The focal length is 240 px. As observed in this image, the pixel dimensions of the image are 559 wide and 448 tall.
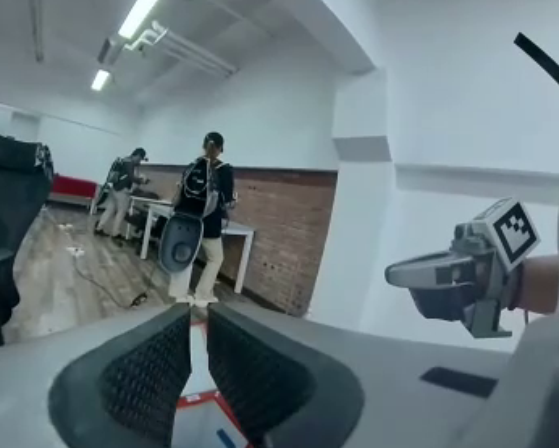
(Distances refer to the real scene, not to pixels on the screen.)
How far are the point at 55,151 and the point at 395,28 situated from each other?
20.264ft

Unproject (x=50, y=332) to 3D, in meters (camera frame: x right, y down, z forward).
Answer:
(-1.295, 0.742, 1.025)

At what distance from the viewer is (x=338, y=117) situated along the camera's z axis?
1.792 m

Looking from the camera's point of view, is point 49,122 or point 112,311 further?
point 49,122

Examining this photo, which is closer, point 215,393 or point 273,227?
point 215,393

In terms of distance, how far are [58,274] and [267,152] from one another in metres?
2.417

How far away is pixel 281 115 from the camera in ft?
7.965

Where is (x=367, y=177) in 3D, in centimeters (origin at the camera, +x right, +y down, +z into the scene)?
(64.9, -32.4, 182.9)

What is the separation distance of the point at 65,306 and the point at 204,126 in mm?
2909

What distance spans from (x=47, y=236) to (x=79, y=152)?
289.2 centimetres

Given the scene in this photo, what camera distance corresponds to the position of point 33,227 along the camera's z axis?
7.739 feet

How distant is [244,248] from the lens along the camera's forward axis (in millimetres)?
2713

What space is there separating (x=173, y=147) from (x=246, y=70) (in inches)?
73.87

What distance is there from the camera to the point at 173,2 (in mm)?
1924

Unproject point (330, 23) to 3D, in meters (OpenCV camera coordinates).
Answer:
(0.378, -1.127, 1.200)

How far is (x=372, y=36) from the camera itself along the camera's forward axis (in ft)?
4.996

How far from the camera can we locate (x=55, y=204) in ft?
12.993

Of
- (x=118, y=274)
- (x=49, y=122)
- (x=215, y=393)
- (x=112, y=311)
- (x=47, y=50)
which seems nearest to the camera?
(x=215, y=393)

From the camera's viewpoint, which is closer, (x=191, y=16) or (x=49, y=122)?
(x=191, y=16)

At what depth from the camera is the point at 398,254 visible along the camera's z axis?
1827 millimetres

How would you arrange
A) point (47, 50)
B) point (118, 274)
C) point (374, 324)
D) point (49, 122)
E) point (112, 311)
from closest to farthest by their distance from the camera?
point (112, 311) < point (374, 324) < point (118, 274) < point (47, 50) < point (49, 122)

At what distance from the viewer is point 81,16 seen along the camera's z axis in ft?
6.488

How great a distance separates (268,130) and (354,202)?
1237 millimetres
